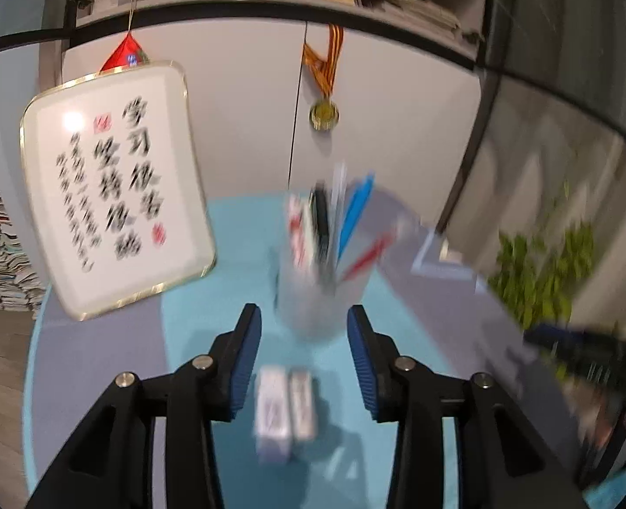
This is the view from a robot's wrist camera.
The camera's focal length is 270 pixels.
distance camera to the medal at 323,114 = 508 mm.
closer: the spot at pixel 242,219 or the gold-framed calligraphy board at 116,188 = The gold-framed calligraphy board at 116,188.
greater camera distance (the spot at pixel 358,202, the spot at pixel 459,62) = The spot at pixel 459,62.
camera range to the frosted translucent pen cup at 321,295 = 189 mm.
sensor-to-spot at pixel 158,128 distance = 215 mm.
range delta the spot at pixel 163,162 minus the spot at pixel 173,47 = -103 mm.
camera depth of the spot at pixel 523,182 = 561 mm.
